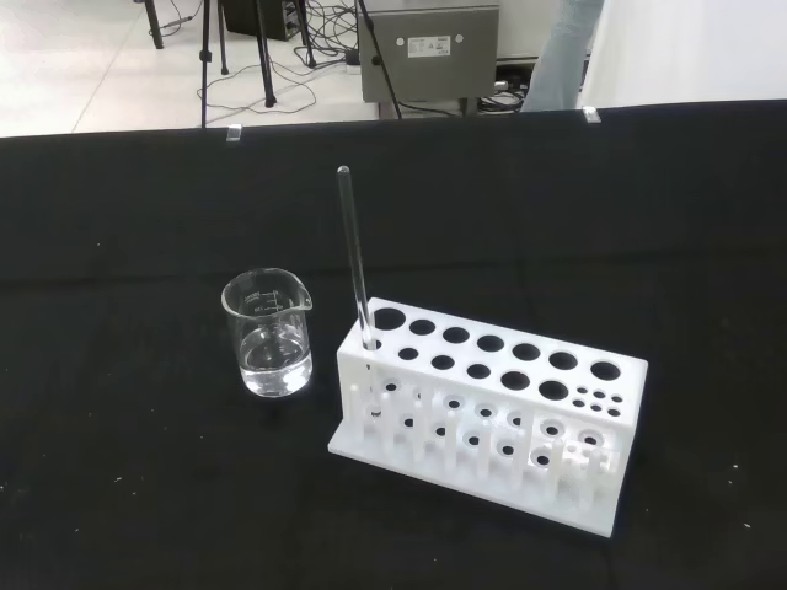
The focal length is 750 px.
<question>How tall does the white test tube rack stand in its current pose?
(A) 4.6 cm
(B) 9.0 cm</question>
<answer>B</answer>
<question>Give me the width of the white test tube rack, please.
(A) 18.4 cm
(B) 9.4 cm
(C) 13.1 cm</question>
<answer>C</answer>
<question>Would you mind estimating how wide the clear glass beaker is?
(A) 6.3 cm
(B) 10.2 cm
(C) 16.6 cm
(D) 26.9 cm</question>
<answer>A</answer>
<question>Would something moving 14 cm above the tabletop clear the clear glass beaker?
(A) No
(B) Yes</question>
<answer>B</answer>
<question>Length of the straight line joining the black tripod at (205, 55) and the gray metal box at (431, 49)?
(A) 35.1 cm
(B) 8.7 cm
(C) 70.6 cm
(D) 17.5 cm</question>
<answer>C</answer>
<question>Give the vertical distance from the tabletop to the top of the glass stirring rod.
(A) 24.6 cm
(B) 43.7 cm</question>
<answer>A</answer>
